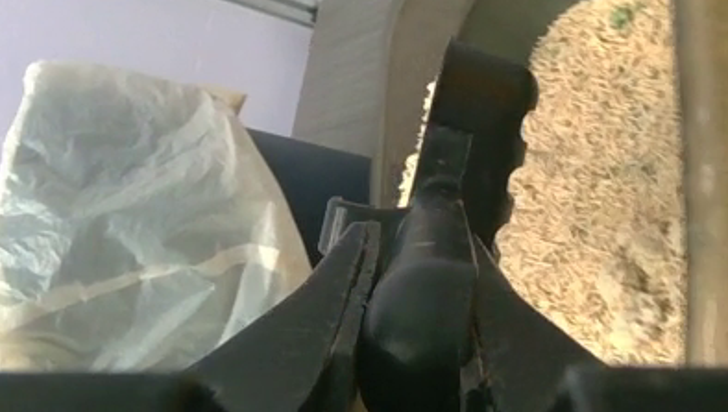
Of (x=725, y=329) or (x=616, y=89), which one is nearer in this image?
(x=725, y=329)

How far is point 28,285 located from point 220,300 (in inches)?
3.51

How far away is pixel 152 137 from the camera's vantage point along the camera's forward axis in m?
0.44

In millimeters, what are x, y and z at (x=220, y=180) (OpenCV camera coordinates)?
(-72, -14, 415)

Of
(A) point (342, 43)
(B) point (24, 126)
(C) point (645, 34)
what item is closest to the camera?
(C) point (645, 34)

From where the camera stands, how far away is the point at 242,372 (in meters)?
0.08

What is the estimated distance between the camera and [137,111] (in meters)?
0.45

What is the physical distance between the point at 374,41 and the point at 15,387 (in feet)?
2.35

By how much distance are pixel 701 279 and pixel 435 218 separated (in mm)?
100

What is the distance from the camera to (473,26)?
16.79 inches

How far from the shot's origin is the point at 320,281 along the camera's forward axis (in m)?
0.11

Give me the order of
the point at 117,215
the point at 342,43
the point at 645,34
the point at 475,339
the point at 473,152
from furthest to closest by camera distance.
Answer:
the point at 342,43
the point at 117,215
the point at 645,34
the point at 473,152
the point at 475,339

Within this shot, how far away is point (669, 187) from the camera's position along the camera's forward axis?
32.4cm

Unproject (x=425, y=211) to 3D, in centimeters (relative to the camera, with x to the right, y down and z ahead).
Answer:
(1.2, 0.1, 15.4)

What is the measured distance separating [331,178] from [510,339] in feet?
1.42

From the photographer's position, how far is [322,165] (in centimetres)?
52.9

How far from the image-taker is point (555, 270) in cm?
38.6

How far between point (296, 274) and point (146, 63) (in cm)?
58.6

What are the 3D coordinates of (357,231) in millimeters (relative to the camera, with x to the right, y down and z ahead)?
(-1, 4, 139)

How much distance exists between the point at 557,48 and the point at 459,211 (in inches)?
11.62

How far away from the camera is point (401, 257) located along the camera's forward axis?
0.375 feet

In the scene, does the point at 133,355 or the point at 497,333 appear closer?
the point at 497,333

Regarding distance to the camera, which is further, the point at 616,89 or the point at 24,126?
the point at 24,126
